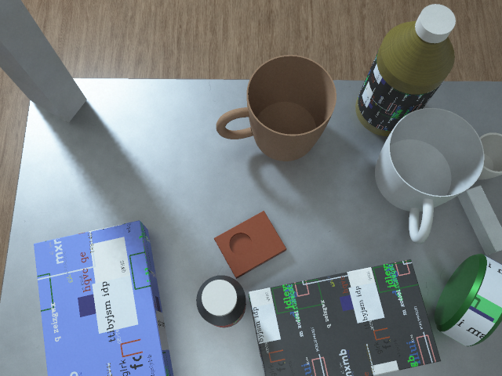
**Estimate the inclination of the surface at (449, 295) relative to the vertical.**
approximately 0°

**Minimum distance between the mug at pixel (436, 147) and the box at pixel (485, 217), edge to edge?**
approximately 0.009 m

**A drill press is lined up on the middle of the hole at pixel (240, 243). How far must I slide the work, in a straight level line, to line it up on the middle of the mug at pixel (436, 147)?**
approximately 0.208 m

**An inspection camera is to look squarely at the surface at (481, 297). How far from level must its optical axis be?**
approximately 81°

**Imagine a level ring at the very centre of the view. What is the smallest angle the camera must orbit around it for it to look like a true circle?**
approximately 17°

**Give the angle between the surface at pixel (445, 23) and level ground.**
approximately 0°

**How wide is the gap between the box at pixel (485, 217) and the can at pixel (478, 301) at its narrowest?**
approximately 0.022 m

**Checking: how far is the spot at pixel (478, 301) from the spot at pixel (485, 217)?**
approximately 0.118 m

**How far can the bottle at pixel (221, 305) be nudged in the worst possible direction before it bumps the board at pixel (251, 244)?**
approximately 0.007 m

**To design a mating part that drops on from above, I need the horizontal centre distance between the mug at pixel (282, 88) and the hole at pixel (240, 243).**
approximately 0.142 m

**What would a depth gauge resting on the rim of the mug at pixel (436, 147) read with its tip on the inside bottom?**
approximately 0.070 m

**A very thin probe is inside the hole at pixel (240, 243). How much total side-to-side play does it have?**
approximately 0.024 m

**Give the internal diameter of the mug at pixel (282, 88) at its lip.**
approximately 0.085 m

